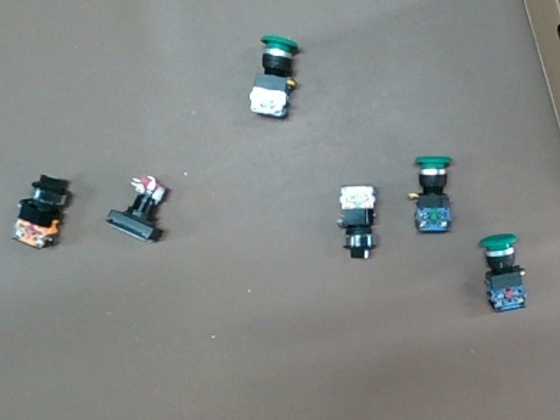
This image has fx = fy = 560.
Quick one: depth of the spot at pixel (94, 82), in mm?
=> Around 639 millimeters
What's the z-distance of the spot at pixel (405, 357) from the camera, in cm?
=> Around 59.5 centimeters
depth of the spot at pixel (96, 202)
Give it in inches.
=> Around 25.3 inches
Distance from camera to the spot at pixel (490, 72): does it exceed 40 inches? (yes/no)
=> No
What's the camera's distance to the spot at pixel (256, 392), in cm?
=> Around 62.3 centimeters
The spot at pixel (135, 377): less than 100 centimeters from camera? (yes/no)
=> Yes
